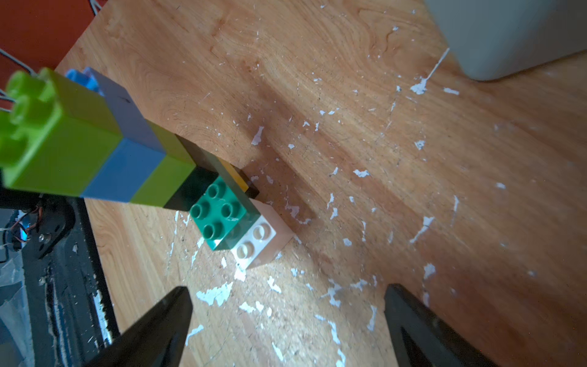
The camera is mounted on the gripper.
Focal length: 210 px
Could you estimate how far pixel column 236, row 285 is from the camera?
17.5 centimetres or so.
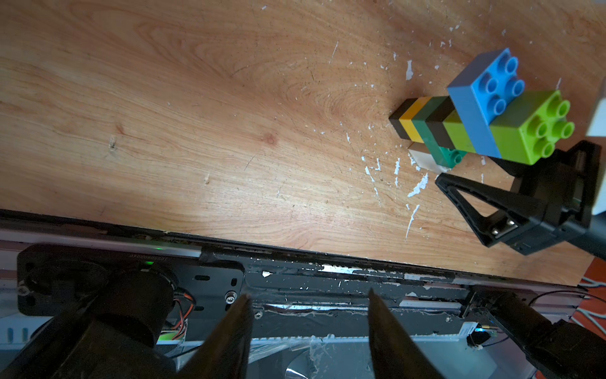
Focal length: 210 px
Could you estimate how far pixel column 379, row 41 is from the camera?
22.4 centimetres or so.
